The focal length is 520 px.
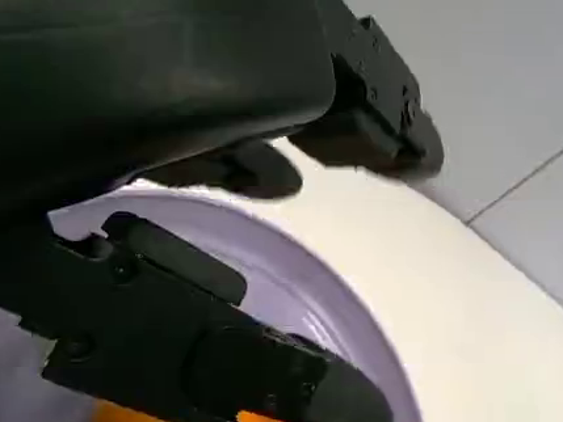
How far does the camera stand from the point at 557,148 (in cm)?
40.6

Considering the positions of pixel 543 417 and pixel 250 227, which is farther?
pixel 543 417

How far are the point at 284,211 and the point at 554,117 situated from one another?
0.762 feet

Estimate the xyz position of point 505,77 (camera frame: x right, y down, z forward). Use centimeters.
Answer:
(17.4, -10.4, 39.1)

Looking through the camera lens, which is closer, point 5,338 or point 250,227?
point 5,338

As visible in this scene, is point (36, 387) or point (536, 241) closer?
point (36, 387)

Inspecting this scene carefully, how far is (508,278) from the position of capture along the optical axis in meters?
0.482

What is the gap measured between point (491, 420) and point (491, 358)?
6.0cm

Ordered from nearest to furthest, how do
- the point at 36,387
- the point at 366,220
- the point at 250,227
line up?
the point at 36,387 < the point at 250,227 < the point at 366,220

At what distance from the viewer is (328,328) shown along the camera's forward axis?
27.5 cm

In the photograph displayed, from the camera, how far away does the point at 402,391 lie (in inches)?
9.92

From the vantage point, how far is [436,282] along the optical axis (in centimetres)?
39.8

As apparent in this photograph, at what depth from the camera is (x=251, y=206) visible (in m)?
0.331

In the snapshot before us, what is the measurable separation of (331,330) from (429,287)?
5.64 inches

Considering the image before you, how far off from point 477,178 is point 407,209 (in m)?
0.067

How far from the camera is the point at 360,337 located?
0.272 metres

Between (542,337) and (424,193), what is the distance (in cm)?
17.1

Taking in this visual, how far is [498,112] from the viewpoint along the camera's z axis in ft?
1.336

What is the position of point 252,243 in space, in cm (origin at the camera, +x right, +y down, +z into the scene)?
(-1.4, 1.7, 27.3)

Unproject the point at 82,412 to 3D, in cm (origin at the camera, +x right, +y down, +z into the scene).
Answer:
(-7.0, 7.2, 18.7)

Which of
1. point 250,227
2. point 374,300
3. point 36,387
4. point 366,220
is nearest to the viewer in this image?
point 36,387

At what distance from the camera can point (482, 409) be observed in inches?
12.65

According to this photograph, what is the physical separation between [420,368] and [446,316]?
0.072 m
